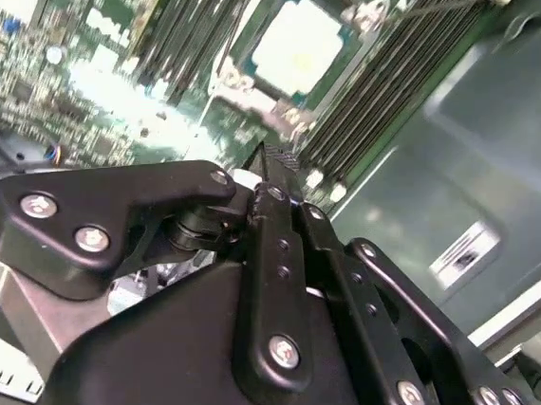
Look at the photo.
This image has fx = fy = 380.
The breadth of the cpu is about 4.4 centimeters.
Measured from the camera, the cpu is 22.4 centimeters away.
